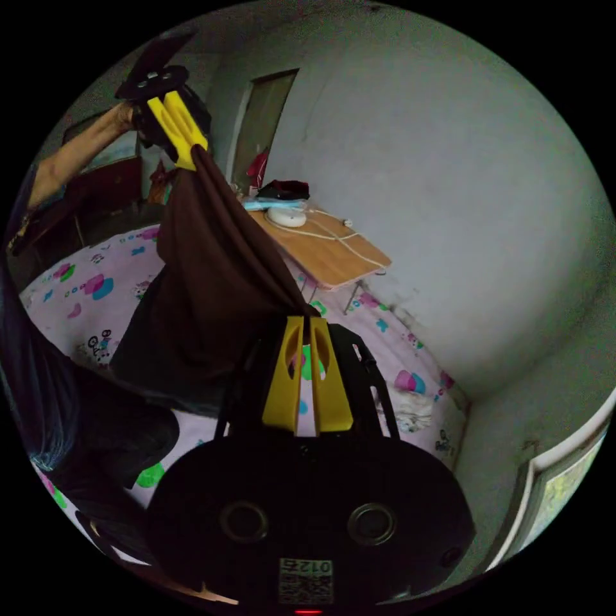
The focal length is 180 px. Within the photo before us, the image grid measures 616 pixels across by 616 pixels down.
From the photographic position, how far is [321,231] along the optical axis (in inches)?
22.50

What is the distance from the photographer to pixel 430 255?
28.42 inches

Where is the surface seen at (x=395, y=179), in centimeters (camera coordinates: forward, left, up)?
(67.6, -42.1, 64.9)

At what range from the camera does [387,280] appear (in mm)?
941

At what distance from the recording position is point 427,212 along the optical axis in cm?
65.0

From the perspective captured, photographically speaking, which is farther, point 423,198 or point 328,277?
point 423,198

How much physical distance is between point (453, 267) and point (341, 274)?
0.644m

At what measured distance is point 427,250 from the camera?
727 mm

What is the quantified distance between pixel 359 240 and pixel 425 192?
1.411 ft

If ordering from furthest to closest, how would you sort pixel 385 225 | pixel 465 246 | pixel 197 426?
pixel 385 225 → pixel 465 246 → pixel 197 426

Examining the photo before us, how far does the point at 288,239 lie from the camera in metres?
0.469

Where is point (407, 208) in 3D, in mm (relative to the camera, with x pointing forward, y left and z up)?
(706, -474, 502)

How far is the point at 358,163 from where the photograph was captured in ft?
2.486

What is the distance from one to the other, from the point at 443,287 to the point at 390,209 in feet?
1.536

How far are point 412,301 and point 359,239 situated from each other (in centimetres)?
48.3

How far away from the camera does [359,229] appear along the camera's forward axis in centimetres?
94.1

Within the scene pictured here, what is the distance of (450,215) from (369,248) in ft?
1.451

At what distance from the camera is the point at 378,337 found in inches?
33.31

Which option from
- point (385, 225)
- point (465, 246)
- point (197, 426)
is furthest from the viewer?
point (385, 225)

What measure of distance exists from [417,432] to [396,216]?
3.274 ft

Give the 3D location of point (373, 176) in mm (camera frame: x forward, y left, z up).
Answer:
(745, -331, 704)

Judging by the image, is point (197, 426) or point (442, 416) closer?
point (197, 426)

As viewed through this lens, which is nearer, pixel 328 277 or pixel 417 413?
pixel 328 277
